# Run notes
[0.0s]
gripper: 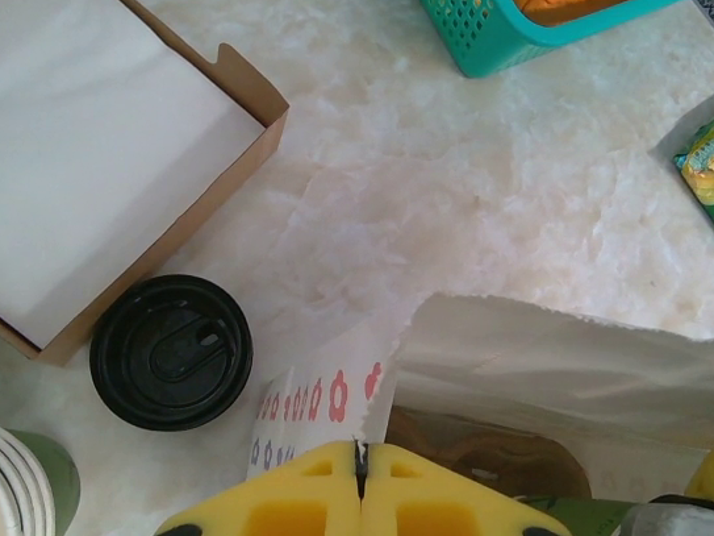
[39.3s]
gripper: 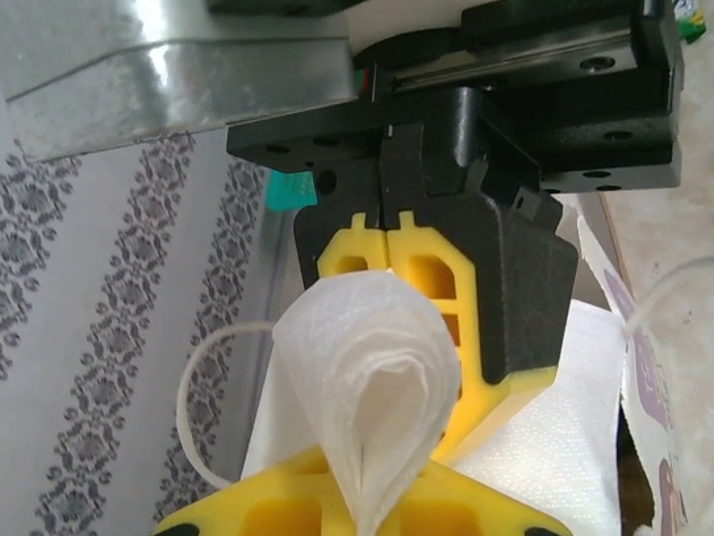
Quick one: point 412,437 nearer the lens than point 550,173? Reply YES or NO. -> YES
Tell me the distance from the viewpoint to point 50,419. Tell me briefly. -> The distance from the camera to point 50,419 is 20.7 inches.
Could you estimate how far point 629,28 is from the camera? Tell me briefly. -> Relative to the camera, point 629,28 sits at a depth of 3.5 inches.
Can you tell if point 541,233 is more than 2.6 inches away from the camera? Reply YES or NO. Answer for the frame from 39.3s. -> YES
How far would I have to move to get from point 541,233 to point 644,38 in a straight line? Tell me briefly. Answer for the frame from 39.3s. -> The actual distance between point 541,233 and point 644,38 is close to 1.6 inches.
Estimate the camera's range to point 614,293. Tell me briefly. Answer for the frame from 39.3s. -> The estimated depth of point 614,293 from the camera is 9.3 inches.
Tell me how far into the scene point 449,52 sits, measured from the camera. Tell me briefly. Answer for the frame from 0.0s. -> Point 449,52 is at a depth of 17.6 inches.
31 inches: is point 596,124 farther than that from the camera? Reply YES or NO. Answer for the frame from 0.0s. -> NO
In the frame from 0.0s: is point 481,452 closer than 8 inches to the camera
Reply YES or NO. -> NO
